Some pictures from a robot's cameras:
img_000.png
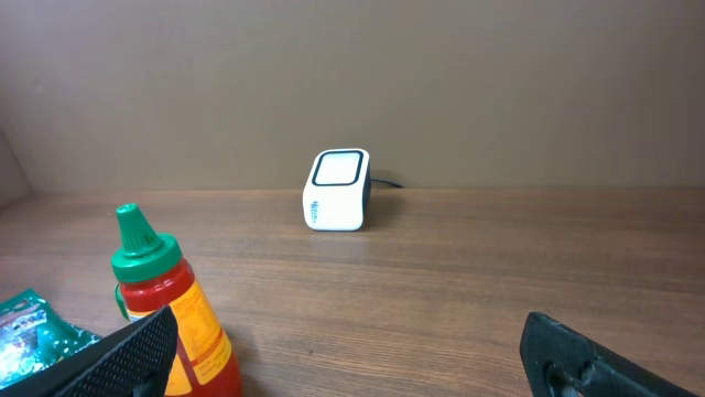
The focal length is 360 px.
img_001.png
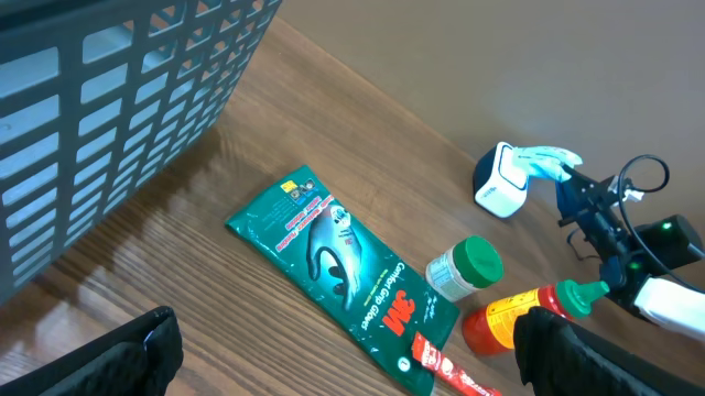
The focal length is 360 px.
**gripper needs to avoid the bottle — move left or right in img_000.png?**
Right.

